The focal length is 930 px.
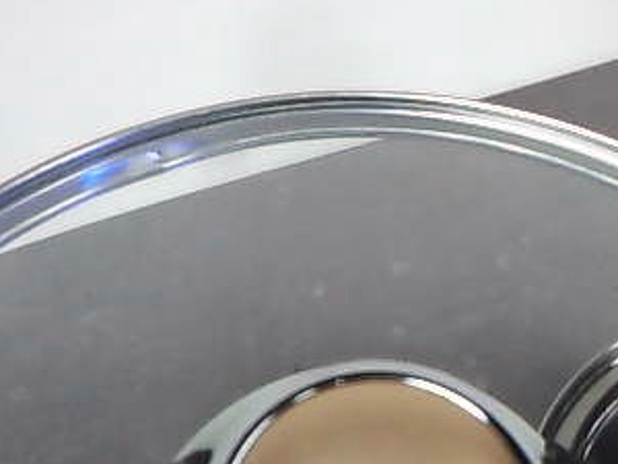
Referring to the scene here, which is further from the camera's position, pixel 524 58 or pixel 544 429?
pixel 524 58

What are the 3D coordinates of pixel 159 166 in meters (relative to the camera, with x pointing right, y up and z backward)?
(-0.025, 0.011, -0.162)

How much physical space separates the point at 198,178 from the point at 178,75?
12.0 cm

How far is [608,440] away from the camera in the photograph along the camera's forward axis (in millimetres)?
418

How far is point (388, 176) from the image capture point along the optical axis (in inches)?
33.09

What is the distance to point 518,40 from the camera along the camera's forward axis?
2.819ft

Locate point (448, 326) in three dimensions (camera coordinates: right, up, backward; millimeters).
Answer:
(101, -69, -669)

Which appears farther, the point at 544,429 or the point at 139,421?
the point at 139,421

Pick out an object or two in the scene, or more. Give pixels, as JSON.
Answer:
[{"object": "lid", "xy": [322, 143]}]

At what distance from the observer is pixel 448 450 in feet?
0.344

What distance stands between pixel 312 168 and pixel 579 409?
1.663 ft

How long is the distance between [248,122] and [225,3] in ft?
2.153

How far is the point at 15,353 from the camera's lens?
767mm

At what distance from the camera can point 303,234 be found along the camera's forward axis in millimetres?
803

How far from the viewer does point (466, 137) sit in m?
0.175

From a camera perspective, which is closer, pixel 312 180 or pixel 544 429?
pixel 544 429

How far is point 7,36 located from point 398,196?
344mm

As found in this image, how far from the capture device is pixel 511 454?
0.107 meters
